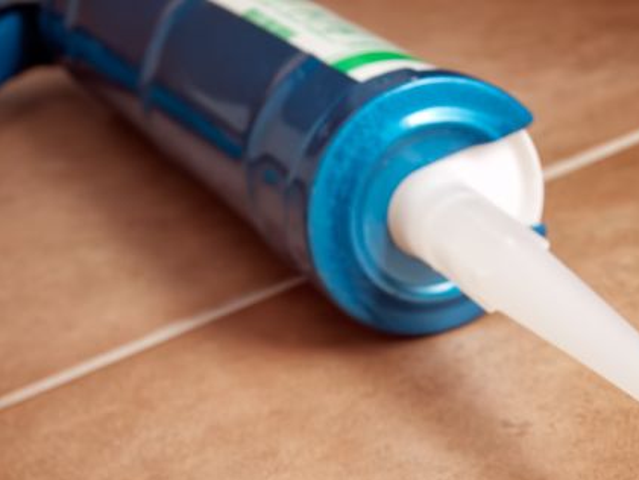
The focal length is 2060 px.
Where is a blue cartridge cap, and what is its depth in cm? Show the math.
Location: (374, 184)
Endpoints: (355, 318), (437, 72)
Apparent size = sqrt((437 - 355)^2 + (318 - 72)^2) = 259 px
Actual size ≈ 5.3 cm
Depth = focal length * actual size / apparent size = 2060 * 5.3 / 259 = 42.2 cm
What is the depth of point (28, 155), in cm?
55.3
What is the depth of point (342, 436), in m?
0.403
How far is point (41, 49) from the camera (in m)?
0.577
